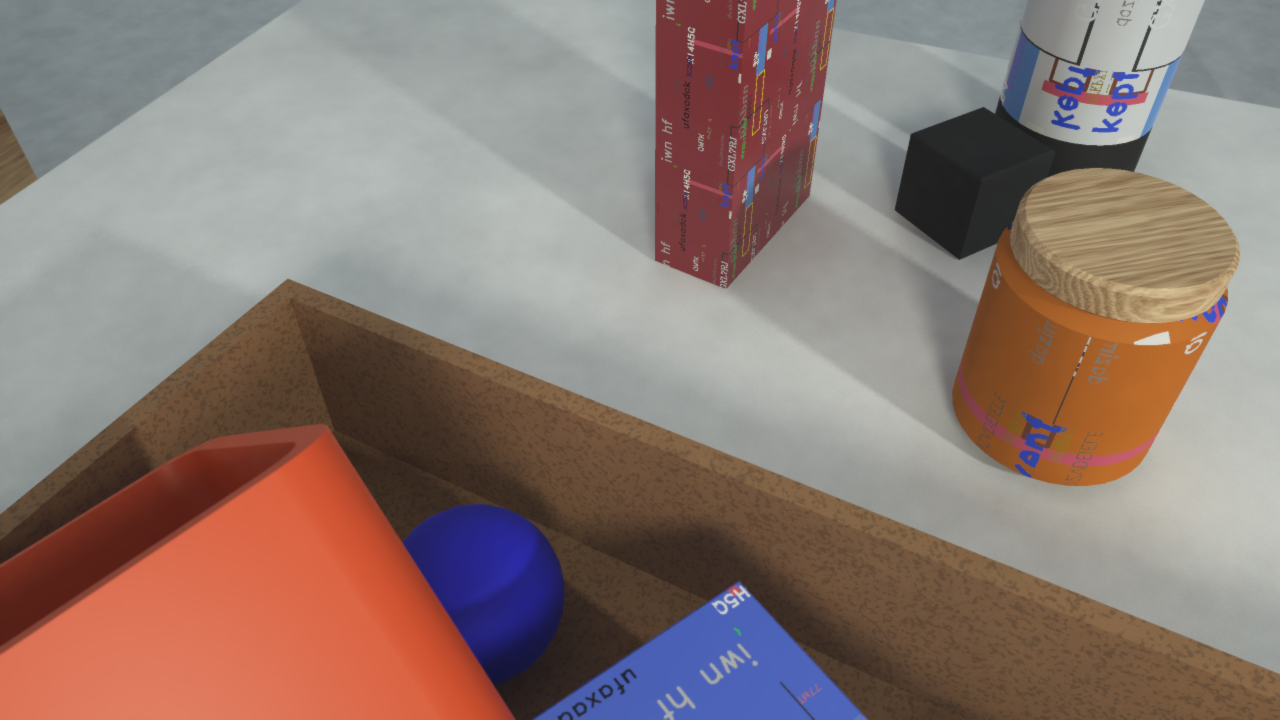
What is the direct line distance between the block at x=969, y=179 and the ball at x=492, y=583?

11.7 in.

So is the jar at x=1092, y=323 further from the camera than 5 in, would you say? Yes or no?

Yes.

How far do you reckon the jar at x=1092, y=323 is from the point at x=811, y=179?

8.4 in.

